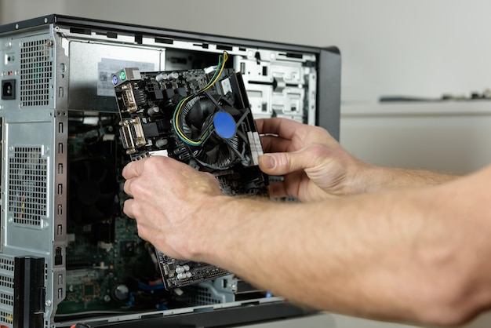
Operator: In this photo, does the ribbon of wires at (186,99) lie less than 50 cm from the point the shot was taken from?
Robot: no
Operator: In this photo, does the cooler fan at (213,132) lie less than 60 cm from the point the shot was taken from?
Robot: no
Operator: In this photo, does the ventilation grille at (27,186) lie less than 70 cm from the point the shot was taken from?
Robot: no
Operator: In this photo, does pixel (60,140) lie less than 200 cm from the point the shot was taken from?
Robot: yes
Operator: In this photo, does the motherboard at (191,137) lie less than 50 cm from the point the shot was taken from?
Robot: no
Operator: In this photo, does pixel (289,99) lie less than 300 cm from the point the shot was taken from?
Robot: yes
